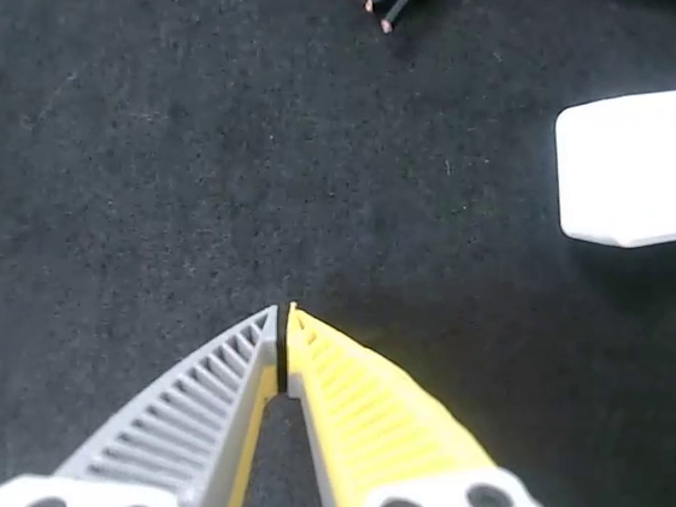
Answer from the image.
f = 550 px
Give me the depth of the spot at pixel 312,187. about 14.1 centimeters
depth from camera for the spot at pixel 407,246 about 13.8 centimeters
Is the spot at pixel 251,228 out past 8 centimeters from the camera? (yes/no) yes
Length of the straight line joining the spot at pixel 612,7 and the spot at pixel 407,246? about 8.0 centimeters
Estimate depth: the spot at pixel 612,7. about 14.1 centimeters
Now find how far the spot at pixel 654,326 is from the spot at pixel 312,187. about 8.8 centimeters
